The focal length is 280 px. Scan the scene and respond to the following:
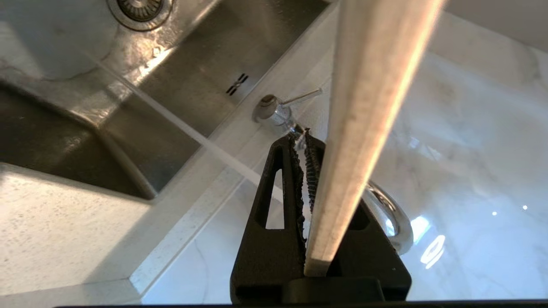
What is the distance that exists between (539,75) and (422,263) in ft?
1.391

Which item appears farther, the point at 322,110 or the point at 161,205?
the point at 322,110

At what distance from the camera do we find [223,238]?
0.510 metres

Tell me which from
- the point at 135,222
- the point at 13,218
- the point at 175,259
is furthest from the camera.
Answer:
the point at 175,259

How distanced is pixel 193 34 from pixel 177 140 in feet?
0.737

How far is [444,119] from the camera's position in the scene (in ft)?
1.695

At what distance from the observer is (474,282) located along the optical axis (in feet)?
1.399

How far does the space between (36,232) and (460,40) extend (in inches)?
30.62

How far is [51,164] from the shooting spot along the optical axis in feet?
1.041

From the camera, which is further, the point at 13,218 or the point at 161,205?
the point at 161,205

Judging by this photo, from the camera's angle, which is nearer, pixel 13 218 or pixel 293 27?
pixel 13 218

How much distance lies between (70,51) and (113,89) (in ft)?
0.310

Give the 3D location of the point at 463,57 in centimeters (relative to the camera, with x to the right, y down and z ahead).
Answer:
(38.6, -19.9, 55.1)

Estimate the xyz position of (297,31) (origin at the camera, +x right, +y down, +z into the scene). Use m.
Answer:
(0.045, -0.235, 0.521)

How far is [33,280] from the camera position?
0.343 meters

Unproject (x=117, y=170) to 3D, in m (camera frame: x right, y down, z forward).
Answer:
(-0.257, 0.026, 0.448)

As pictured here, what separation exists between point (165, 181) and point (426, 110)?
50.4 cm

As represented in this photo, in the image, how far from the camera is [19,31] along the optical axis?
0.366 meters

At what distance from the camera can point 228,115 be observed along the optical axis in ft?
1.629

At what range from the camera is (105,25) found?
17.38 inches

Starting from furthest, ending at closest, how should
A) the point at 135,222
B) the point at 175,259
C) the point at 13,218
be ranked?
the point at 175,259, the point at 135,222, the point at 13,218

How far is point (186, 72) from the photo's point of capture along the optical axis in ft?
1.743

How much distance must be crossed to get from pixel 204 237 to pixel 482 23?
709 mm
